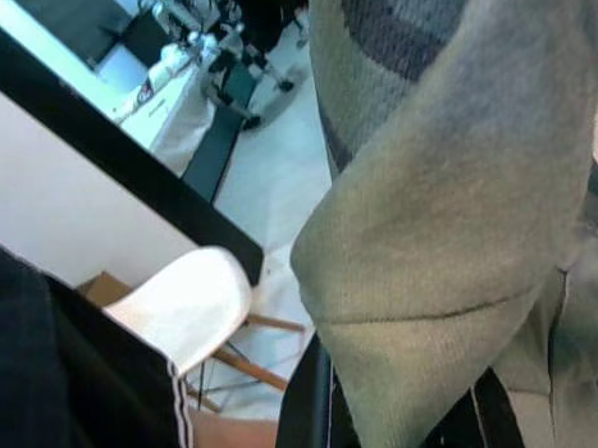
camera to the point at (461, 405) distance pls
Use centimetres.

The point at (461, 405) sits about 6.3 centimetres away.

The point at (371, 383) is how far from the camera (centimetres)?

About 6.5 centimetres from the camera.

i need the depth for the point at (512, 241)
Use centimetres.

The point at (512, 241) sits about 5.9 centimetres away.

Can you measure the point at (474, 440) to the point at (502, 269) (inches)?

Straight line: 0.8 inches.

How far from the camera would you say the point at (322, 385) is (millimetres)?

The point at (322, 385) sits about 67 millimetres away.

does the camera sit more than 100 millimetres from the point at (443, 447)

no

